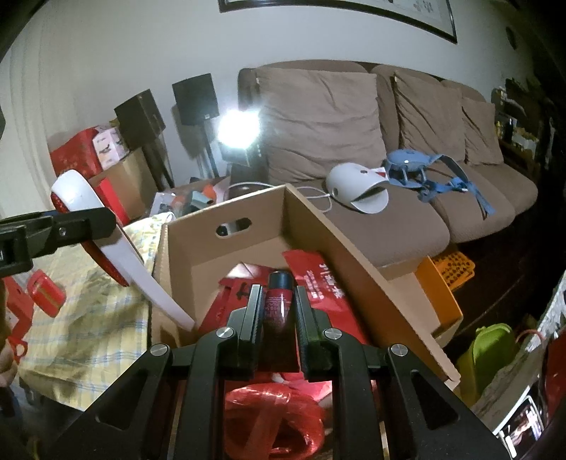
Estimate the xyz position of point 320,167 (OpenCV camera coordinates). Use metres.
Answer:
(0.163, -0.255, 0.797)

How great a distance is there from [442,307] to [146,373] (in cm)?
73.2

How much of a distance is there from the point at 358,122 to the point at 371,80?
11.07 inches

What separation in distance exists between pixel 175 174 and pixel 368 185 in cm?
105.0

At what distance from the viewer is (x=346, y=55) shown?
85.4 centimetres

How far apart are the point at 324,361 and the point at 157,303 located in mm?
153

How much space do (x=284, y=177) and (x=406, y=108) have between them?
2.426 feet

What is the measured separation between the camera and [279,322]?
10.5 centimetres

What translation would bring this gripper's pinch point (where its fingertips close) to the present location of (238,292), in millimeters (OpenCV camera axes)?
(-55, 42, 159)

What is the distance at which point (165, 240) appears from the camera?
31.2 cm

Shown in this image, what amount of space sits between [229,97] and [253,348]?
3.873 feet

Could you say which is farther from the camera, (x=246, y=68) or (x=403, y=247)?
(x=246, y=68)

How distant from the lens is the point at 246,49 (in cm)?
79.1

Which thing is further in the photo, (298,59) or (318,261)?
(298,59)

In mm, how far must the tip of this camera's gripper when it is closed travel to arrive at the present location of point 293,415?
111

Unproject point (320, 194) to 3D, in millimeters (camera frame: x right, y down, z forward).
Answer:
(150, -140, 741)

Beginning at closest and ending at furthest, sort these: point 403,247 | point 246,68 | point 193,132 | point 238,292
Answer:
point 238,292
point 403,247
point 246,68
point 193,132

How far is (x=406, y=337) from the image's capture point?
160mm

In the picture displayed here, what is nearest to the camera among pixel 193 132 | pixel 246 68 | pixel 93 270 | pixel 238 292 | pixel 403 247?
pixel 238 292

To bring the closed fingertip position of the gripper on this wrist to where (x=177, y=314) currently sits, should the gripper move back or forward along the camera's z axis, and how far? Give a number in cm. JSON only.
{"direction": "forward", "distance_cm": 5.8}

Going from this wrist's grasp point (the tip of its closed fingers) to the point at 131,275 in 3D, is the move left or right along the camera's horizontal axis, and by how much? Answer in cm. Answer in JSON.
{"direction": "left", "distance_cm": 10.7}

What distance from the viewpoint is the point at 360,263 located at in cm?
22.1

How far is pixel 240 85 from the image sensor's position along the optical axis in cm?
89.9

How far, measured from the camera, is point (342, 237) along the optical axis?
25.8 centimetres

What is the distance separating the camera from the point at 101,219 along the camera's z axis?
0.097 metres

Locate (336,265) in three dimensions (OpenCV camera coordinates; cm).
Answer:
(7.7, 4.1, 27.9)

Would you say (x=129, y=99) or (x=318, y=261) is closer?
(x=318, y=261)
